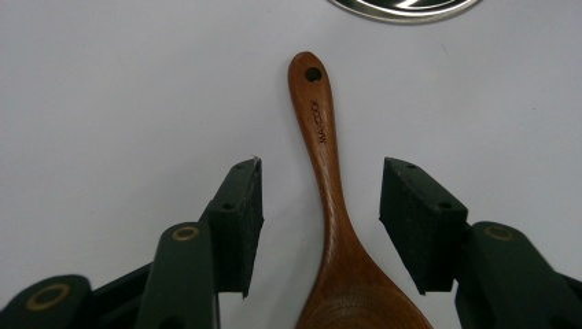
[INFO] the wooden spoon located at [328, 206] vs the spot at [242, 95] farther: the spot at [242, 95]
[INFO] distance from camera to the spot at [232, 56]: 19 cm
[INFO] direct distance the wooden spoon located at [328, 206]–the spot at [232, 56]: 11 cm
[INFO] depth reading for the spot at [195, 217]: 16 cm
